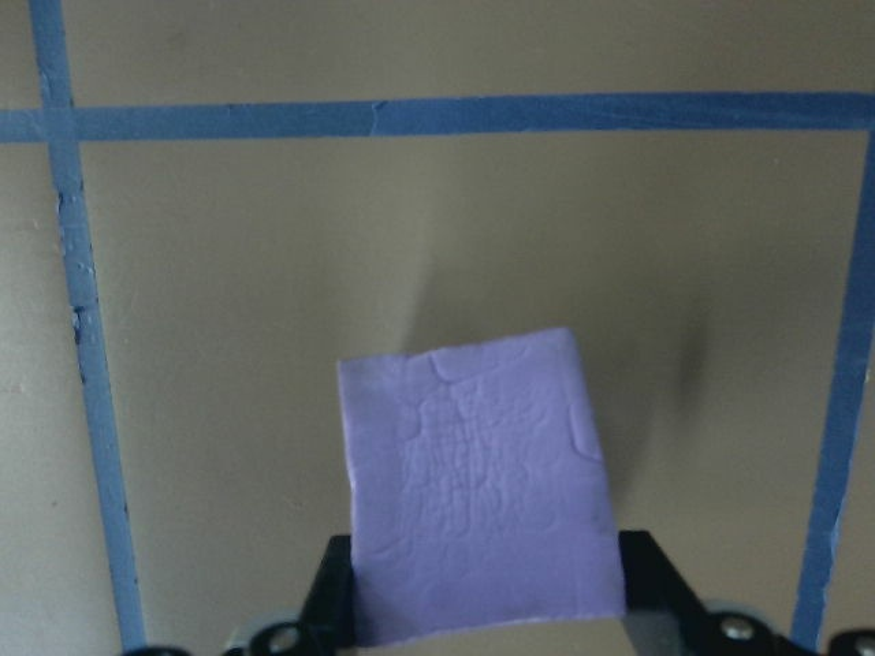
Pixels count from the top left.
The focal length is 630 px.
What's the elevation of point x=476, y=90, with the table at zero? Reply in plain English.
It's 0.000 m up.
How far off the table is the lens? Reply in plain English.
It's 0.190 m up.
